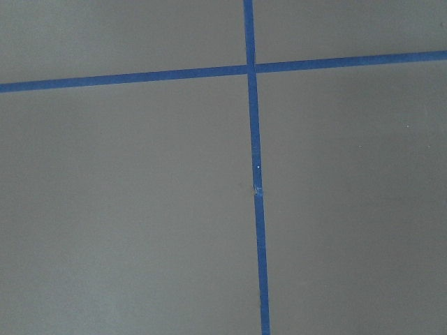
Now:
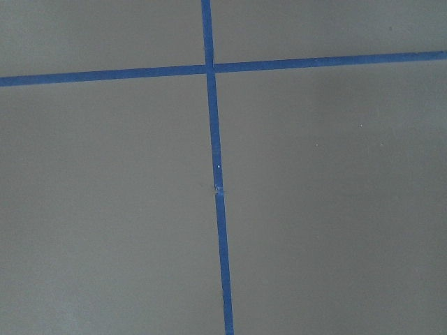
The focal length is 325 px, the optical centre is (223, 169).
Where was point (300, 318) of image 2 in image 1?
[337, 321]
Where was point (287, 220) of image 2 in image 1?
[326, 222]
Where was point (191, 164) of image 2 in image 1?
[231, 164]
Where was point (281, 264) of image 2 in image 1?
[319, 267]
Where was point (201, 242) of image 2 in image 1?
[239, 242]
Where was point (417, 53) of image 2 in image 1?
out of view
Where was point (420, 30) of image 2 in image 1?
out of view
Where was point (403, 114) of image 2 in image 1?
out of view
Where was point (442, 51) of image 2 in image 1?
out of view
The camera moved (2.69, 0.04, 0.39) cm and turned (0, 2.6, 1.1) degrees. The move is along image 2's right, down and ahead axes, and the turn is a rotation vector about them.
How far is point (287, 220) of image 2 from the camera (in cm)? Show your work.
Same point in image 1: (326, 222)
Lens distortion: small
With the camera's turn undone = (326, 222) rotated by (0, -2.6, -1.1) degrees = (311, 219)
Parallax in x = 311 - 287 = 24 px
Pixels from centre = 311 - 223 = 88 px
Depth = (focal length * move right - pixels from centre * move ahead) / parallax = (325 * 2.69 - 88 * 0.39) / 24 = (874.25 - 34.32) / 24 = 839.93 / 24 = 35.0 cm
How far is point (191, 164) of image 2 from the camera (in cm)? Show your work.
Same point in image 1: (231, 164)
Lens distortion: small
With the camera's turn undone = (231, 164) rotated by (0, -2.6, -1.1) degrees = (216, 164)
Parallax in x = 216 - 191 = 25 px
Pixels from centre = 216 - 223 = -7 px
Depth = (focal length * move right - pixels from centre * move ahead) / parallax = (325 * 2.69 - (-7) * 0.39) / 25 = (874.25 - (-2.73)) / 25 = 876.98 / 25 = 35.1 cm
